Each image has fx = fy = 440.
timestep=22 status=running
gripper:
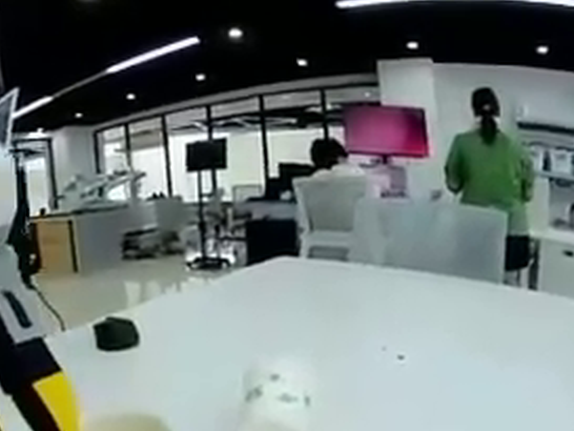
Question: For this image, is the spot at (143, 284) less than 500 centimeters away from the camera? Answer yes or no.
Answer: Yes.

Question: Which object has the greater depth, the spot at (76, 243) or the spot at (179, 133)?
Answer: The spot at (179, 133).

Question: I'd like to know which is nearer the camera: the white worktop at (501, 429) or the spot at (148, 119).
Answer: The white worktop at (501, 429).

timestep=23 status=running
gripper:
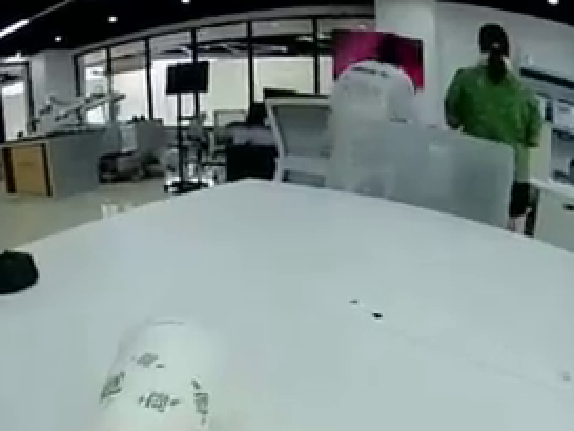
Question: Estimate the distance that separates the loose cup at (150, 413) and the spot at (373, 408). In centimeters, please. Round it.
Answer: 17 centimeters.

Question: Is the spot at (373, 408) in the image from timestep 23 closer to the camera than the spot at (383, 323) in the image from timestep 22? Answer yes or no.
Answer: Yes.

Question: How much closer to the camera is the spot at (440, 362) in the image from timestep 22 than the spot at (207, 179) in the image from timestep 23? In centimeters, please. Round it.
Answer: 418 centimeters.

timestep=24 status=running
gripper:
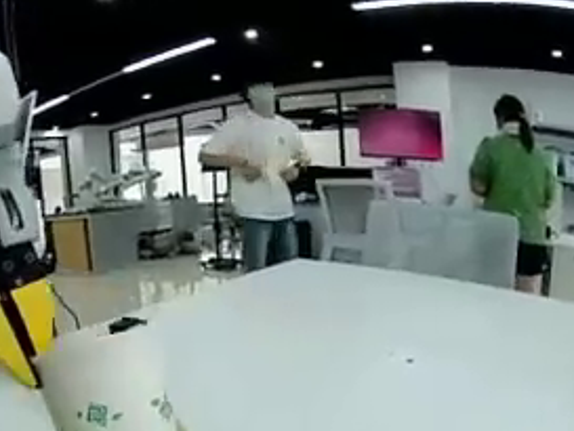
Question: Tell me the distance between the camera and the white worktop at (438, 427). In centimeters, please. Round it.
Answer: 40 centimeters.

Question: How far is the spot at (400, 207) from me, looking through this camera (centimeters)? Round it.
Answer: 122 centimeters.

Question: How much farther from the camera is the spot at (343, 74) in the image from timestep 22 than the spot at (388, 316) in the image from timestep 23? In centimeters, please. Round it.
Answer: 506 centimeters.

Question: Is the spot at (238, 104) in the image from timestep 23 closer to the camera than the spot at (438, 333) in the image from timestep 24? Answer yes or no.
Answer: No.

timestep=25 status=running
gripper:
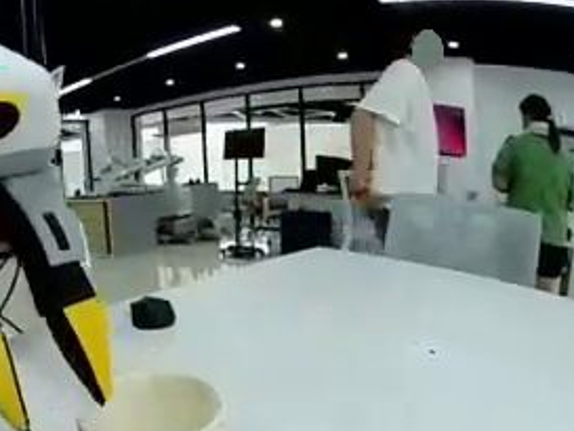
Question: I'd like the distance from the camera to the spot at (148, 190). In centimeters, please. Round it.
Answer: 492 centimeters.

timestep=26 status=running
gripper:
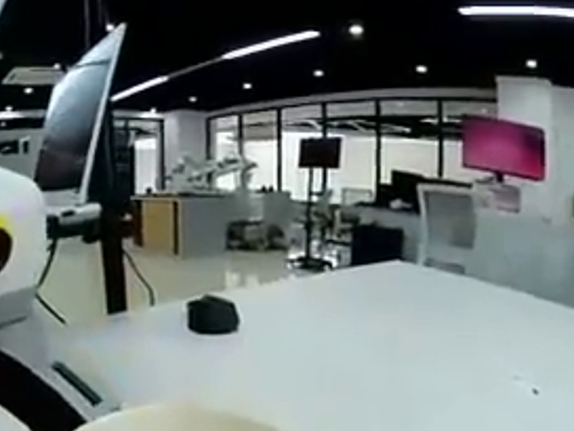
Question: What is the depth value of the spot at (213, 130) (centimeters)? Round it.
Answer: 600 centimeters.

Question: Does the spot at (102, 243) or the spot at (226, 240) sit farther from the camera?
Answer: The spot at (226, 240).

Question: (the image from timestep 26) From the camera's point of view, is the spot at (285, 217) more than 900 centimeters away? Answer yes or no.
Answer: No.

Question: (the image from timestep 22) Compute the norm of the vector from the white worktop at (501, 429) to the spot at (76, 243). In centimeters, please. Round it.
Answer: 476 centimeters.

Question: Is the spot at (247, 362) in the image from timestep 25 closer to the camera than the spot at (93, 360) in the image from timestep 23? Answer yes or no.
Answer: No.

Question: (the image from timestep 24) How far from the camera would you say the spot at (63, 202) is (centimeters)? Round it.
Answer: 520 centimeters.

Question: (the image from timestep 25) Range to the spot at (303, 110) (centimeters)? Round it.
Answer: 560 centimeters.

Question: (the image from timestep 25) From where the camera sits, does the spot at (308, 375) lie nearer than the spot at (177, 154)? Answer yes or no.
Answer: Yes.

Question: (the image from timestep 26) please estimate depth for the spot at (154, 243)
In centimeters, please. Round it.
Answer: 501 centimeters.

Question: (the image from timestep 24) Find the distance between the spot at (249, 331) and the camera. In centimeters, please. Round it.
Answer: 69 centimeters.

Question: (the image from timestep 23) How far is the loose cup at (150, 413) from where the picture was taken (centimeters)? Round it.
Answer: 18 centimeters.

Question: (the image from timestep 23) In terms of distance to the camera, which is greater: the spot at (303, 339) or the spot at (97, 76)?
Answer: The spot at (97, 76).

